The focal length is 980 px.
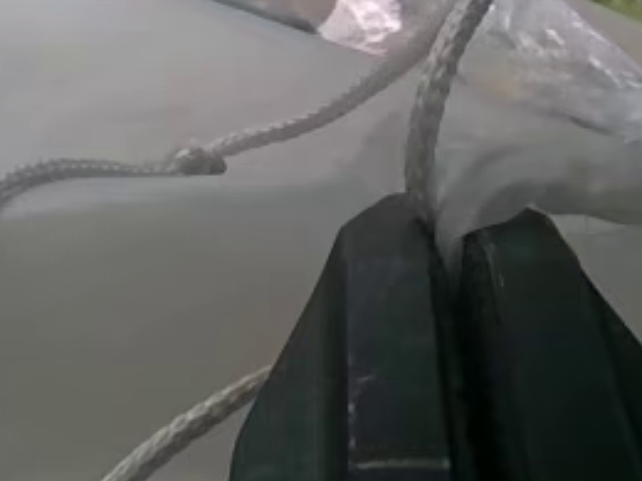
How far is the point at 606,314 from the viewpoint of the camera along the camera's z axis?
74mm

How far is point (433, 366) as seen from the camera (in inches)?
2.69

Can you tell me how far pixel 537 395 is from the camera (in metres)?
0.066

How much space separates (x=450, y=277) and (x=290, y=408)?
21 mm

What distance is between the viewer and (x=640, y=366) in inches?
2.79

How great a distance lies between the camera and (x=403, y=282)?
0.251 feet

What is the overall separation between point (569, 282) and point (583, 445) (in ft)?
0.052

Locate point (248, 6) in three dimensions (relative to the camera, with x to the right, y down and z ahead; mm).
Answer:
(-26, -87, 362)

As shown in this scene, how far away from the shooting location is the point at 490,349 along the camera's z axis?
0.233 feet

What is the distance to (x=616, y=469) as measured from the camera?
6.2cm

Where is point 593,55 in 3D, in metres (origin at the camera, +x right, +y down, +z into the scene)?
(0.137, -0.093, 0.484)

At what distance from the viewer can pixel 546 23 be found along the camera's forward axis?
0.487 metres

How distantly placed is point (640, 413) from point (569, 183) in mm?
34

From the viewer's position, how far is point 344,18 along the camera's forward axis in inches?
14.46

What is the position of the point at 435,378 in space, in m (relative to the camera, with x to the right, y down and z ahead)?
(0.008, 0.009, 0.068)
